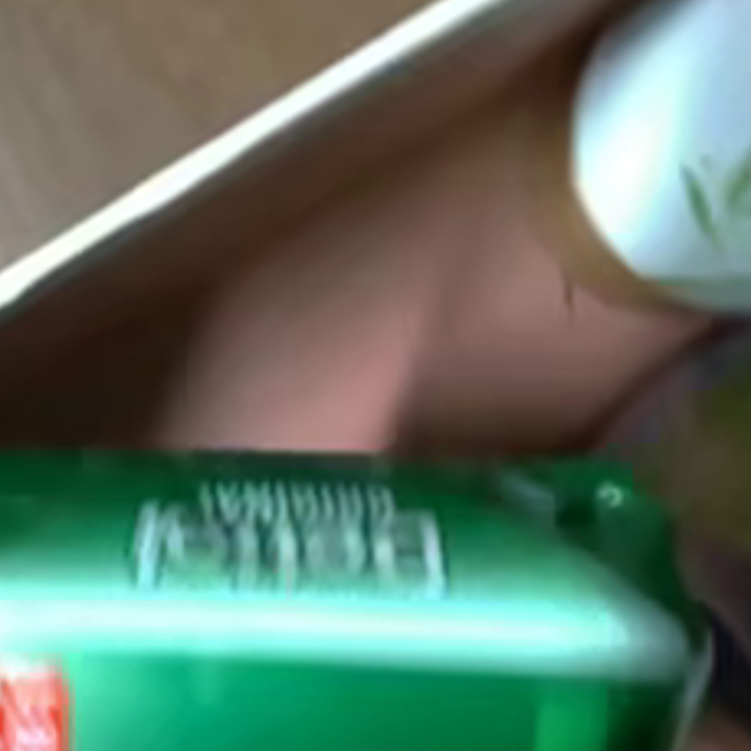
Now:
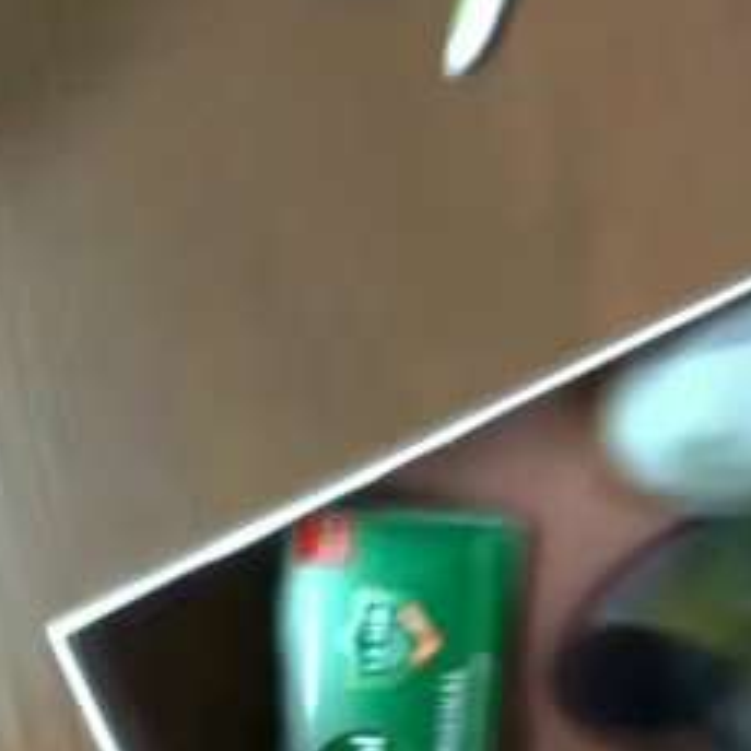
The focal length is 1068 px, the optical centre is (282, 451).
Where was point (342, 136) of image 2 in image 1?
out of view
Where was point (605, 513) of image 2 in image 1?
[586, 327]
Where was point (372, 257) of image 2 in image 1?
out of view
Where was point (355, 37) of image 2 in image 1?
out of view
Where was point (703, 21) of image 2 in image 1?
out of view
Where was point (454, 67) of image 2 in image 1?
out of view
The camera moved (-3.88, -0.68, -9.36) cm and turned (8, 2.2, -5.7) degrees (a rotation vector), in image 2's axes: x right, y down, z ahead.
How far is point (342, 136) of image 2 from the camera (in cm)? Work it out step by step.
Match in image 1: out of view, so can't triangulate
Depth by eye ≈ 27.4 cm
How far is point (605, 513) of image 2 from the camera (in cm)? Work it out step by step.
Match in image 1: (586, 327)
Lens distortion: small
Without the rotation = (586, 327) rotated by (-8, -2.2, 5.7) degrees = (544, 505)
Shift in x = 544 - 605 = -61 px
Pixels from centre = 544 - 282 = 262 px
Depth = (focal length · move right - pixels from centre · move ahead) / shift = (1068 · (-3.88) - 262 · (-9.36)) / (-61) = (-4143.84 - (-2452.32)) / (-61) = -1691.52 / (-61) = 27.7 cm
